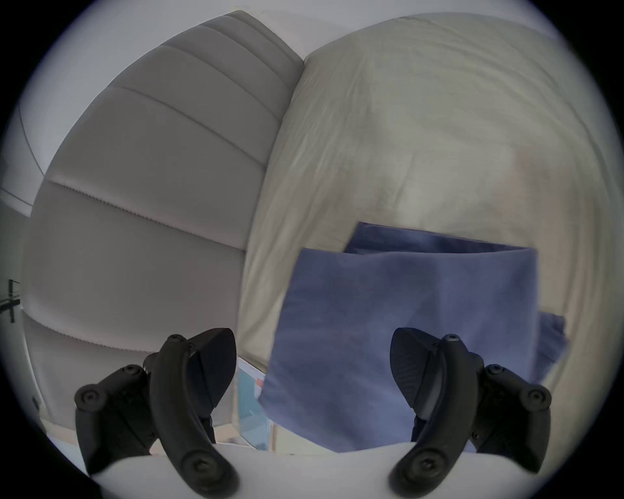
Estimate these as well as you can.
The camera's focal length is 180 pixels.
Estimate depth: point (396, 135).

7.3 inches.

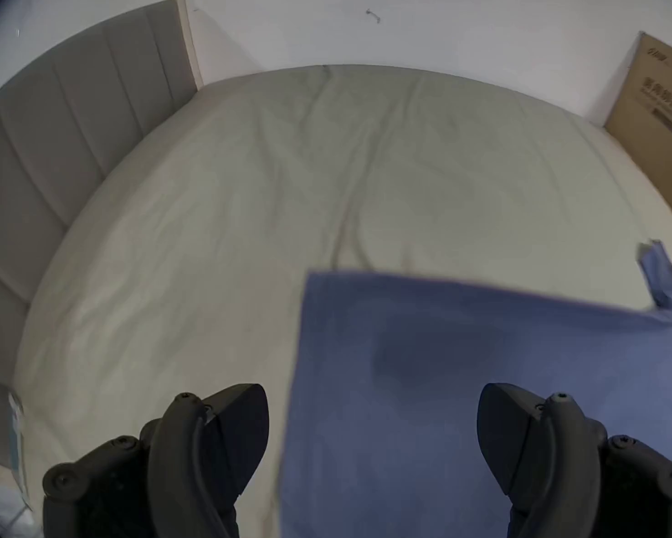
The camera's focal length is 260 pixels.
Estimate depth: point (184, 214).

11.4 inches.

